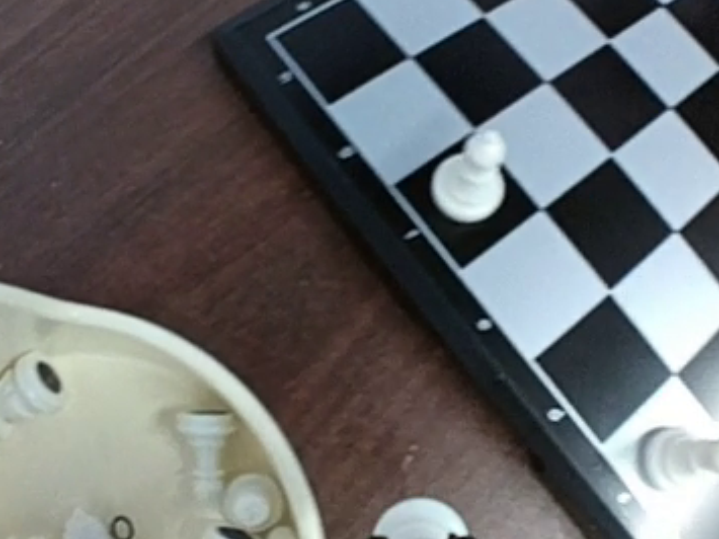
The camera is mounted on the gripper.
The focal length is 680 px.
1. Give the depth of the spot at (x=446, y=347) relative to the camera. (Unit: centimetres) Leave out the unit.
19.9
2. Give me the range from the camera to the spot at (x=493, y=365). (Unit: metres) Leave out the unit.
0.181
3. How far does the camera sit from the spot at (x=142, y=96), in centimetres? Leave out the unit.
21.7
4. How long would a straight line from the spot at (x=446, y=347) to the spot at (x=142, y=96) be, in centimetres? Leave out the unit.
12.9
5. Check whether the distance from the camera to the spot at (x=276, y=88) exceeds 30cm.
no
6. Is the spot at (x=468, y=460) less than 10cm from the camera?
no
